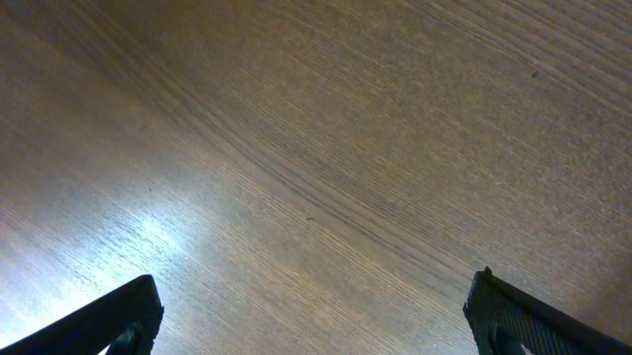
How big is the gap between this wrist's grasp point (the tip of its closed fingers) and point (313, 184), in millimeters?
168

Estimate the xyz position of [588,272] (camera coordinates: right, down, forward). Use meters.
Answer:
(0.187, 0.065, 0.220)

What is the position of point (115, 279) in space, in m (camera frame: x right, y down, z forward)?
(-0.203, 0.101, 0.318)

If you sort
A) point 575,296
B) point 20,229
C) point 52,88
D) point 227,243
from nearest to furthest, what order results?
point 575,296
point 227,243
point 52,88
point 20,229

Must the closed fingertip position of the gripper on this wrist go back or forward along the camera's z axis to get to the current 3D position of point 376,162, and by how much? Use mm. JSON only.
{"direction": "forward", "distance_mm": 152}

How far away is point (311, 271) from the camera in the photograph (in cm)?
26.8

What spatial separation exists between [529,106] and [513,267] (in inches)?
4.55

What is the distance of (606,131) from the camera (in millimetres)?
210

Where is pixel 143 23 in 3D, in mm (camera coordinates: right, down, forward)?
(-156, -139, 284)

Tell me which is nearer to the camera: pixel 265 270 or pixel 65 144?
pixel 265 270

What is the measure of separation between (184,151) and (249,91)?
8.1 cm

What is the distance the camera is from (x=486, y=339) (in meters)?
0.086

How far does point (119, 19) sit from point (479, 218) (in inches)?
13.79

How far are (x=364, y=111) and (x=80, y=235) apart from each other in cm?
30.8

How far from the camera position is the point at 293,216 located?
0.875 feet

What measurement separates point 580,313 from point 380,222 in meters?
0.151

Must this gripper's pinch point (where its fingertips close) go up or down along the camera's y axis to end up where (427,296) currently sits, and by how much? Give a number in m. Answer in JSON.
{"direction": "down", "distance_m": 0.058}

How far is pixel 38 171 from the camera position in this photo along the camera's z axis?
0.329m

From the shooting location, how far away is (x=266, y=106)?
0.866 ft

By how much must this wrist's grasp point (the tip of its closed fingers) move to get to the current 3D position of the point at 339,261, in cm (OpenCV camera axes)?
(1.8, 3.4, 16.6)

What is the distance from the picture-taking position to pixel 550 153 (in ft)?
0.717

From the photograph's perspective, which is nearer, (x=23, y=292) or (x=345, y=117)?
(x=345, y=117)

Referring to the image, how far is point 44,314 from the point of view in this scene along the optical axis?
34.6 centimetres

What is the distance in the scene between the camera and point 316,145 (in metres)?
0.257

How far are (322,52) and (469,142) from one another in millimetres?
129

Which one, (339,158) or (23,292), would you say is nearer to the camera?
(339,158)

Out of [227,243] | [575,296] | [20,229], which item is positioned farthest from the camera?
[20,229]
